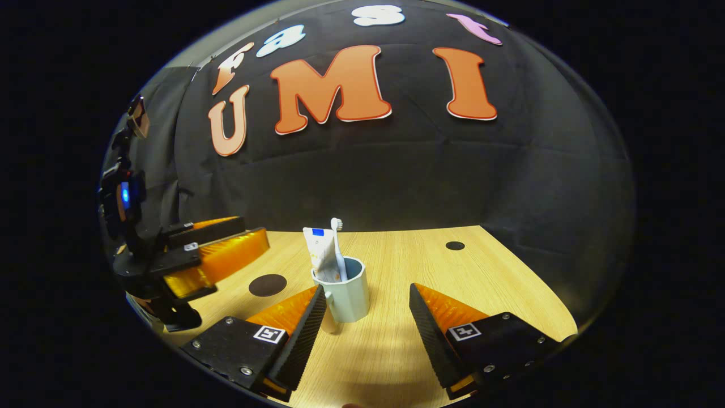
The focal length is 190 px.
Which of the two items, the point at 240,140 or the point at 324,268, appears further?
the point at 240,140

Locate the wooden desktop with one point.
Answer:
(430,266)

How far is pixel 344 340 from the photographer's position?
186mm

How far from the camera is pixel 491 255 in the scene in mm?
340

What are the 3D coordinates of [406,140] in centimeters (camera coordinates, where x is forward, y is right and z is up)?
(44.1, 11.4, 20.3)

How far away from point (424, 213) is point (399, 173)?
0.534 feet

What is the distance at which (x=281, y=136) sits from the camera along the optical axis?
48.0 centimetres

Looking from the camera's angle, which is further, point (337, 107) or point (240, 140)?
point (240, 140)

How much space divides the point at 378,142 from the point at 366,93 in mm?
159

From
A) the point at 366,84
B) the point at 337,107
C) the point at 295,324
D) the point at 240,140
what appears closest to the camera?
the point at 295,324

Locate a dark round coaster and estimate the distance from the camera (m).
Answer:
[267,285], 0.325 m

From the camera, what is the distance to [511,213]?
0.44m

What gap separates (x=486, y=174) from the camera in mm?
436

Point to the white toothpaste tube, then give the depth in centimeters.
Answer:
(319, 256), 20.9 centimeters

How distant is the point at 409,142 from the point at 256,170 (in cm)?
51.1

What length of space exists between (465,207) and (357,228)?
35.8 centimetres

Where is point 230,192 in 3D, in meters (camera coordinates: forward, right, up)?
(0.623, -0.563, 0.079)

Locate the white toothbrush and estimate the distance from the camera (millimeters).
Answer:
[342,269], 245 millimeters

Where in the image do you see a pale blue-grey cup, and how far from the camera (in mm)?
(349, 294), 207 mm

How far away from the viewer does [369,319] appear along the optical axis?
0.23 m

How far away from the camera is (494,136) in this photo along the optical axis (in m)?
0.37

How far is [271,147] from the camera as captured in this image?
0.50 m
